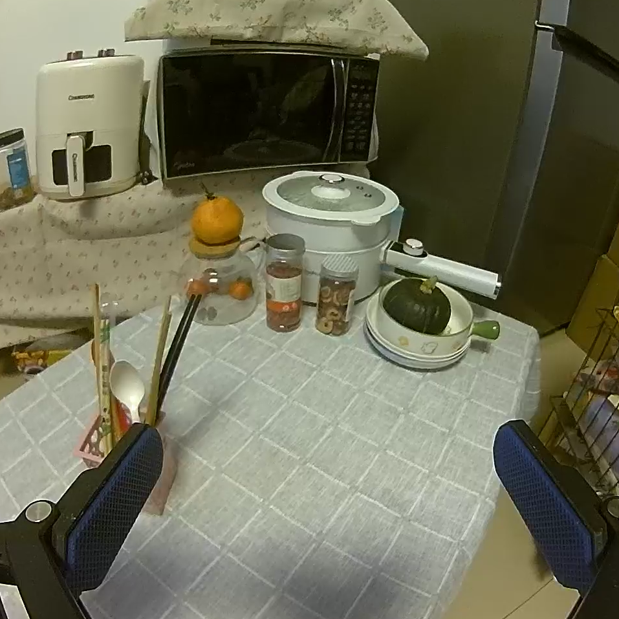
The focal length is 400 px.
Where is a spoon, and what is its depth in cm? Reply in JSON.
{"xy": [127, 383], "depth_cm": 35.4}
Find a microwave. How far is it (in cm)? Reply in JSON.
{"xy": [235, 105], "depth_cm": 65.7}
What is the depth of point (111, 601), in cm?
27.1
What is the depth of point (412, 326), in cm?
55.4
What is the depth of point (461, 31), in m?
0.703
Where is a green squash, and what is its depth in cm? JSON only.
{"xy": [415, 301], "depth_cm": 55.8}
